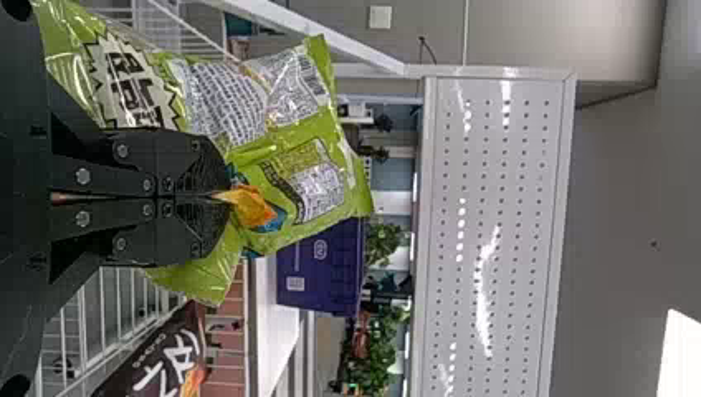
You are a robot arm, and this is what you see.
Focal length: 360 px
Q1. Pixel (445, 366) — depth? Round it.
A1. 0.5 m.

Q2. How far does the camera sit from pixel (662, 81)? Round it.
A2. 1.9 m.

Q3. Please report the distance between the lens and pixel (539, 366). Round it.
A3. 0.5 m.

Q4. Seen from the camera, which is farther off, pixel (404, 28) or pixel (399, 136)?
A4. Pixel (399, 136).

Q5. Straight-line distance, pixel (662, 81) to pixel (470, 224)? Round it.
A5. 2.2 m.

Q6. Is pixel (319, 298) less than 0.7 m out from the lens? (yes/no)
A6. No.

